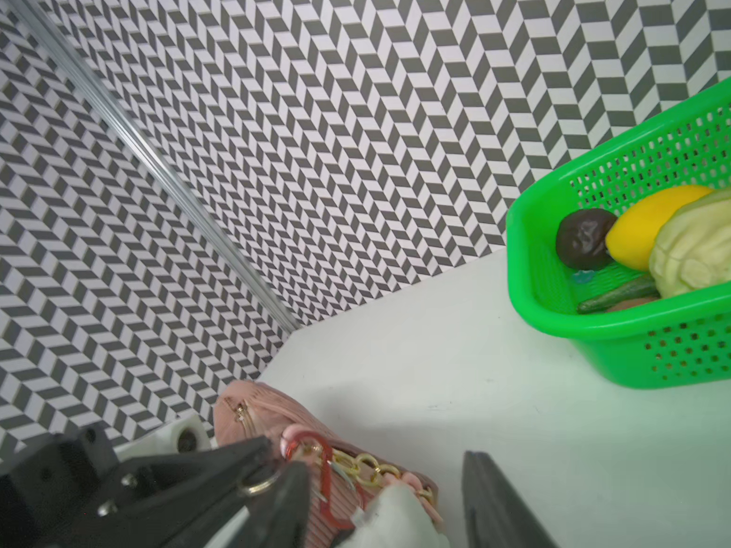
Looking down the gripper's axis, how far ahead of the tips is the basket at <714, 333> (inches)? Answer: 3.4
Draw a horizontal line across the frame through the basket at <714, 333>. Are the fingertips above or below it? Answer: below
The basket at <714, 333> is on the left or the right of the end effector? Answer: right
